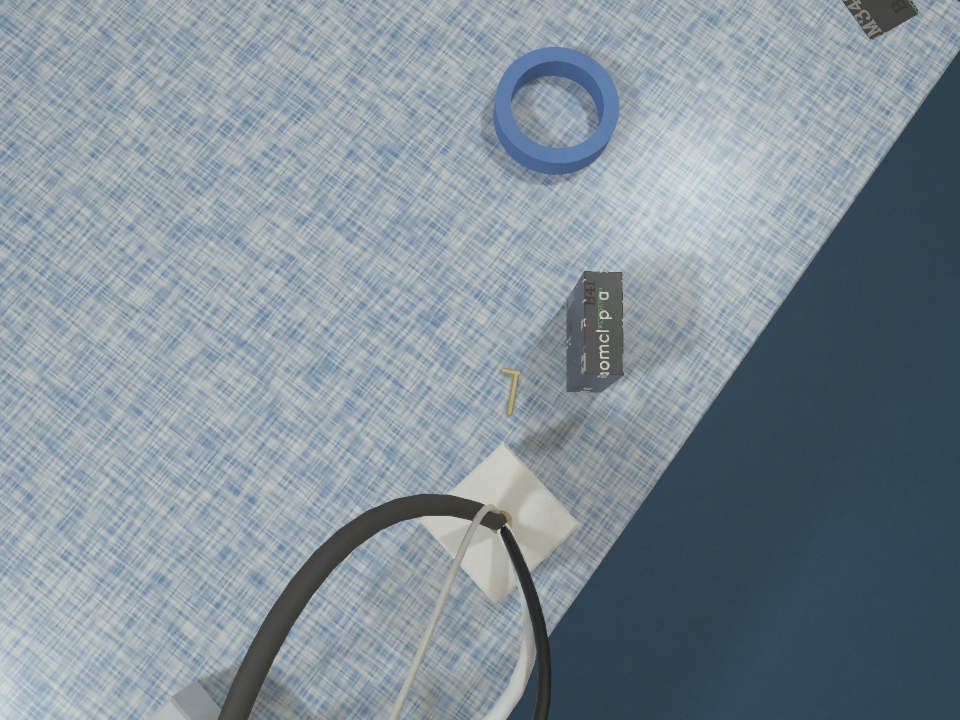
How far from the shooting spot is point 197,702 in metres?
0.600

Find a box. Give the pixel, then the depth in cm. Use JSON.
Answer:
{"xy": [595, 332], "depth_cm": 60.6}

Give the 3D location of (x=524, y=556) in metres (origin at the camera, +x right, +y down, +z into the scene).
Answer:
(0.028, 0.124, 0.548)

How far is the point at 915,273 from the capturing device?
1.383 m

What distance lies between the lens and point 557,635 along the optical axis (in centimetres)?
125.6

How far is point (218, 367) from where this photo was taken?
2.210ft

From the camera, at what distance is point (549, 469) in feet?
2.205

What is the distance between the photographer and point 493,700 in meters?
0.639

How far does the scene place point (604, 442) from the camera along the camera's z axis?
2.224ft

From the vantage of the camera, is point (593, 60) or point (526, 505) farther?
point (593, 60)

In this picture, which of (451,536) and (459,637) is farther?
(459,637)

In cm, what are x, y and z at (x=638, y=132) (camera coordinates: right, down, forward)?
(13.3, -19.1, 72.7)

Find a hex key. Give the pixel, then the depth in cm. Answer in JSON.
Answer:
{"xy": [512, 389], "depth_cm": 67.8}

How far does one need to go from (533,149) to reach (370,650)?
40.7 cm

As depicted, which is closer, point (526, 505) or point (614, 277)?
point (526, 505)

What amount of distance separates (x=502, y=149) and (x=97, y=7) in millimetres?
359

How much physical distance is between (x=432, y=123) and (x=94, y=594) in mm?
451

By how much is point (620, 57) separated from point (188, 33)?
1.194 ft

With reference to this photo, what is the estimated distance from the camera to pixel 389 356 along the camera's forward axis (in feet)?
2.237
